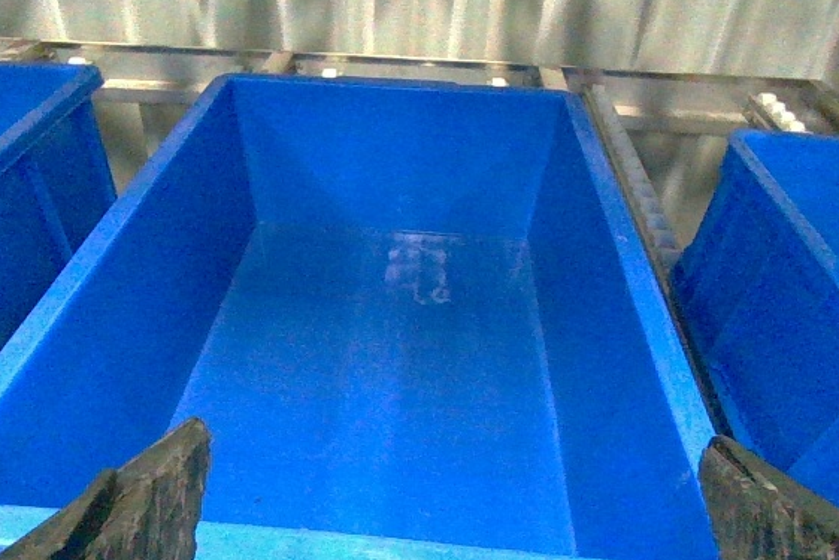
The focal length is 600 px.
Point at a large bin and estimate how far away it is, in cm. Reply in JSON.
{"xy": [390, 282], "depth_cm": 63.5}
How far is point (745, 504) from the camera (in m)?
0.086
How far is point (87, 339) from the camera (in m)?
0.347
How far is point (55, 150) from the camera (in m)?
0.522
